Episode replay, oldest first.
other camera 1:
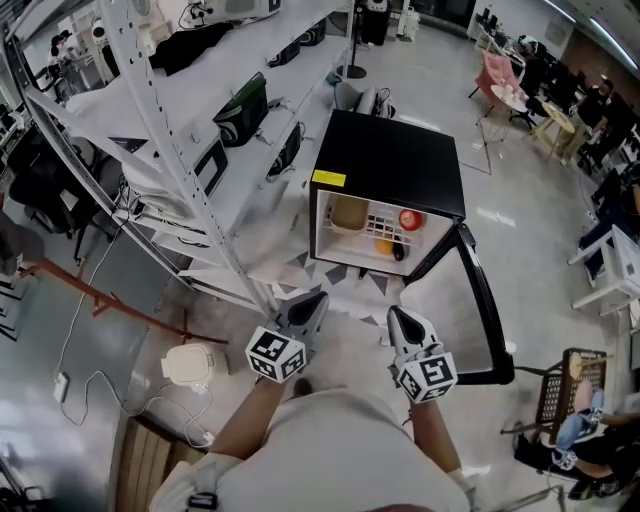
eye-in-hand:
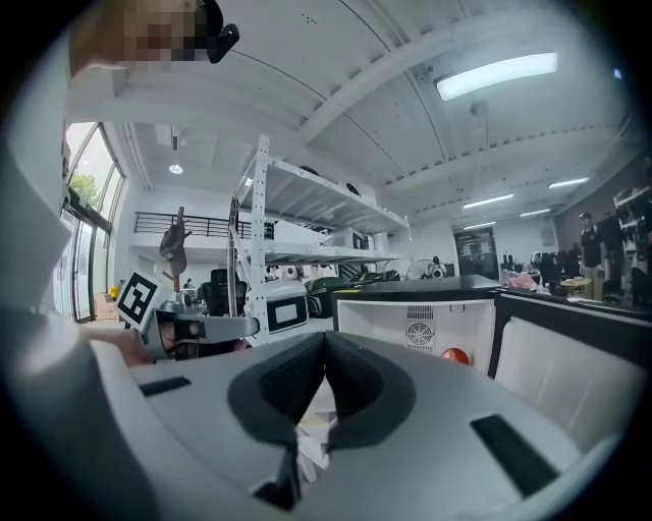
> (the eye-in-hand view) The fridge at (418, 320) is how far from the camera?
about 0.46 m
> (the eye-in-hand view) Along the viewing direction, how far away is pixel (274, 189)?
about 0.89 m
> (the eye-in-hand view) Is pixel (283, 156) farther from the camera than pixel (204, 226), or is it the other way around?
pixel (204, 226)
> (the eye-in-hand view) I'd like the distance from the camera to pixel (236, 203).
about 1.02 m
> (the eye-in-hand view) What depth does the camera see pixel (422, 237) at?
about 4.53 m
